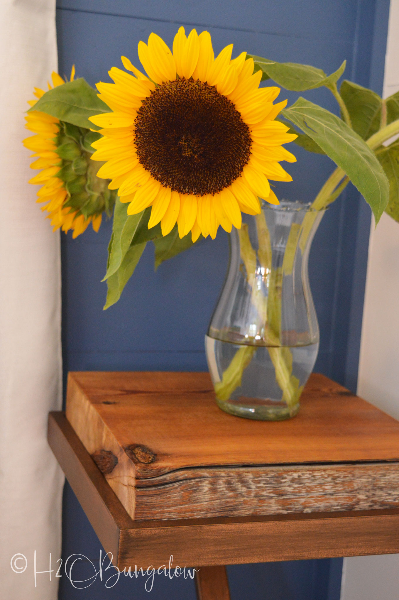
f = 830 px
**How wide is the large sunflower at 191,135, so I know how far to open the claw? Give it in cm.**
17.5 cm

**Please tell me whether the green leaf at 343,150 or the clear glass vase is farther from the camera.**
the clear glass vase

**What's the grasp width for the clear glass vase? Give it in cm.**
10.1 cm

